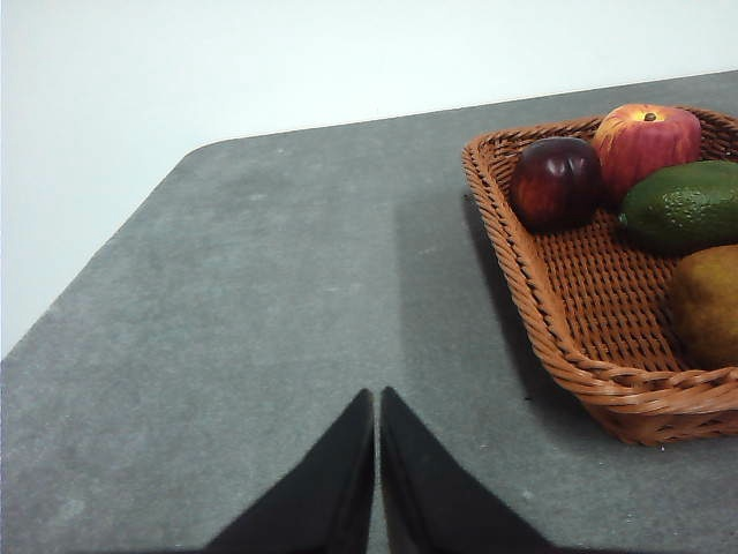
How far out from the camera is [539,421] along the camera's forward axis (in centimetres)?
25.4

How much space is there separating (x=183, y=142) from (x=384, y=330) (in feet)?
1.72

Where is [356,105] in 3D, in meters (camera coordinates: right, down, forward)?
(-0.028, -0.230, 0.699)

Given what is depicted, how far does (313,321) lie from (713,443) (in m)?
0.23

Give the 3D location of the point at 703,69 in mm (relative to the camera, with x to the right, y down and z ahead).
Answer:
(428, -273, 688)

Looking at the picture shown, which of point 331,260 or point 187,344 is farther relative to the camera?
point 331,260

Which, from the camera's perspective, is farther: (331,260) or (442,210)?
(442,210)

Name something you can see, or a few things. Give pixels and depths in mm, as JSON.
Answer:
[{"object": "wicker basket", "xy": [552, 313], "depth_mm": 228}, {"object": "red fruit", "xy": [646, 141], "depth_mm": 345}, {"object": "dark green bumpy fruit", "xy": [683, 206], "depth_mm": 308}, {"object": "dark purple round fruit", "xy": [555, 182], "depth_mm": 348}]

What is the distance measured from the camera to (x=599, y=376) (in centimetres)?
19.5

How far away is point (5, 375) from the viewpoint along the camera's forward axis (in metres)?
0.34

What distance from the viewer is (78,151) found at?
72.6 cm

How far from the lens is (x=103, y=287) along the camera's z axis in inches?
16.65

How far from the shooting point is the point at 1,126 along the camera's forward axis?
703mm

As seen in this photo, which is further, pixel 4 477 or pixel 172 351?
pixel 172 351

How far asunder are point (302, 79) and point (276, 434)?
0.53 metres

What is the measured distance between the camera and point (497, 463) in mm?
238

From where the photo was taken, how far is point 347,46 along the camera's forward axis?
0.66 meters

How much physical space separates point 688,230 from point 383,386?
20.1cm
